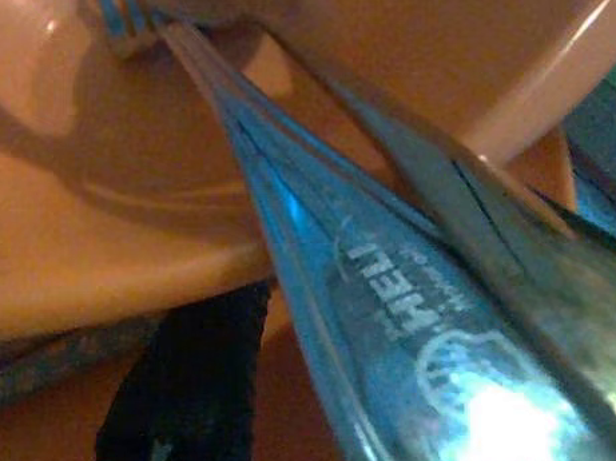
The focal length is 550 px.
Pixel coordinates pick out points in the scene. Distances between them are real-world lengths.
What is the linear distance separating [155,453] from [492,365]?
38 millimetres

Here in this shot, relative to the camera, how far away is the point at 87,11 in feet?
0.46

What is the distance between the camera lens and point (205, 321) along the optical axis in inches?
2.77

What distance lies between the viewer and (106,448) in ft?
0.20

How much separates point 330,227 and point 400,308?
0.040 feet

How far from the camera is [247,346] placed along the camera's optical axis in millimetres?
71

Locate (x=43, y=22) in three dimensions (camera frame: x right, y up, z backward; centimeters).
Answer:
(-7.1, 5.6, -13.9)

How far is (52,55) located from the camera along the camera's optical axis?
5.36 inches

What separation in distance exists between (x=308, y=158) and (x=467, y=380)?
0.103ft

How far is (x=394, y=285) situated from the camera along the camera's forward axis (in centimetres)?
6.0

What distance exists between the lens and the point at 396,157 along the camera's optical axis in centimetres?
6.9

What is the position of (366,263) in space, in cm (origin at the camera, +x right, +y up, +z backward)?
(0.7, -0.4, -6.1)

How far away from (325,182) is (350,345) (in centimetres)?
2.0

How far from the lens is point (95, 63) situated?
5.31 inches

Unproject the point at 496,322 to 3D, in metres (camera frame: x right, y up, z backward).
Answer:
(0.020, -0.010, -0.059)

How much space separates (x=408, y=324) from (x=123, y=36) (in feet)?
0.37

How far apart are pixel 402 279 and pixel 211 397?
1.03 inches

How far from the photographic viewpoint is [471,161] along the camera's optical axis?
6.6 centimetres
